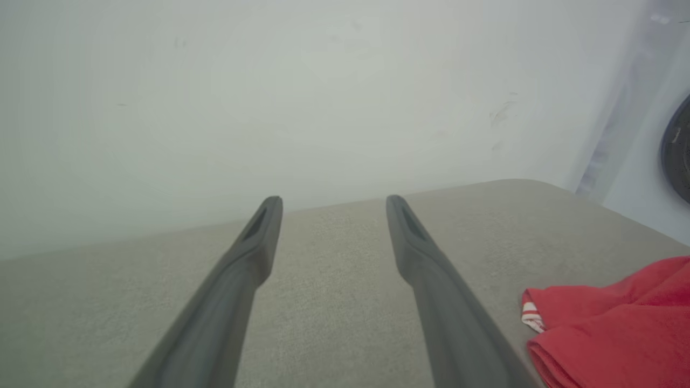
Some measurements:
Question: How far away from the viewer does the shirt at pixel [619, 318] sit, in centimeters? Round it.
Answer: 21 centimeters.

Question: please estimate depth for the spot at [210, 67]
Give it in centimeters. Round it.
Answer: 44 centimeters.

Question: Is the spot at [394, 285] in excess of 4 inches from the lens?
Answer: Yep.

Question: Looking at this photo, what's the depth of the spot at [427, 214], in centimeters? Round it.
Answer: 42 centimeters.

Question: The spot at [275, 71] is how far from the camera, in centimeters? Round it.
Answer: 48 centimeters.

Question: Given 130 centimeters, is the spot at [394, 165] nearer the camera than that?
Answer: Yep.

